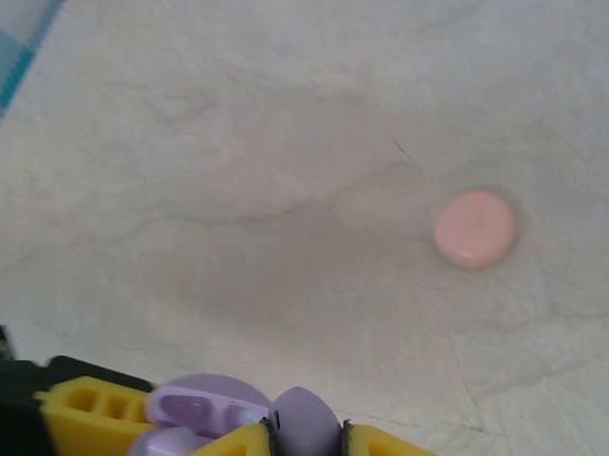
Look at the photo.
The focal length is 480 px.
Q: Hey, quick one: is the lilac earbud or the pink disc the smaller object in real life?
A: The lilac earbud
Q: Someone wants to drag the pink disc to the lilac earbud. Do they drag it right or left in the picture?
A: Left
Q: Toward the lilac earbud in the image: is the pink disc moved up or down?
A: Down
Q: Compared with the pink disc, is the lilac earbud farther from the camera or closer to it?
A: Closer
